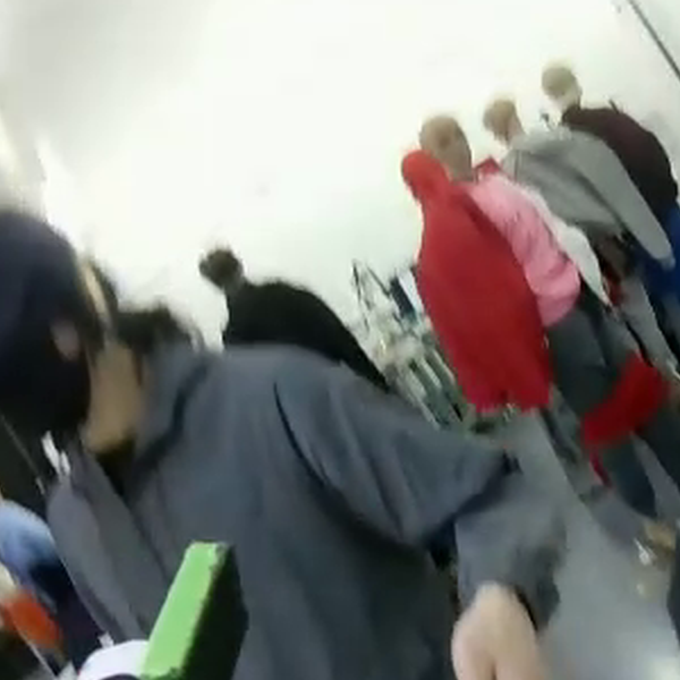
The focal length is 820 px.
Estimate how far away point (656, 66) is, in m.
3.43
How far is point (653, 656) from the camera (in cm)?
207.2
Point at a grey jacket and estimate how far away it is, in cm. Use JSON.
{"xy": [570, 168], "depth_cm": 309.2}
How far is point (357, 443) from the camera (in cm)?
79.1
